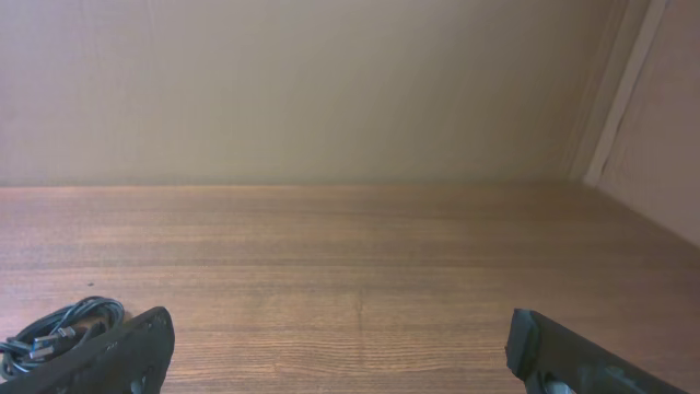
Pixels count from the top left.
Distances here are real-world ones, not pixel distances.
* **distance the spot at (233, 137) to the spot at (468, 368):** 0.485 metres
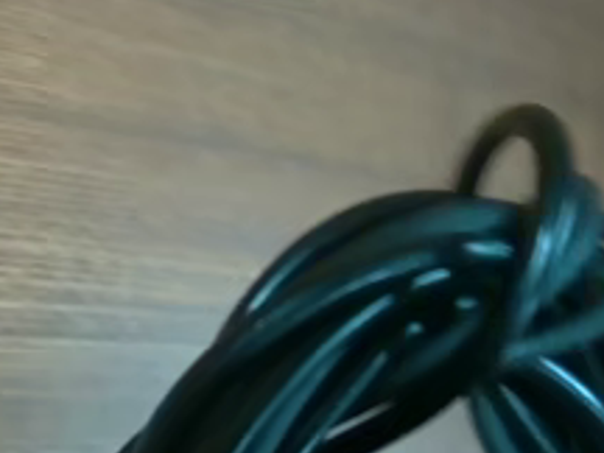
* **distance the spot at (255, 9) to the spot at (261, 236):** 0.085 metres
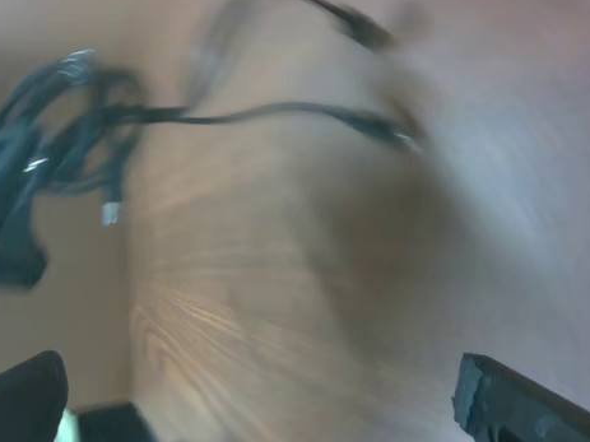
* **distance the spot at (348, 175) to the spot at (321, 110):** 0.051 metres
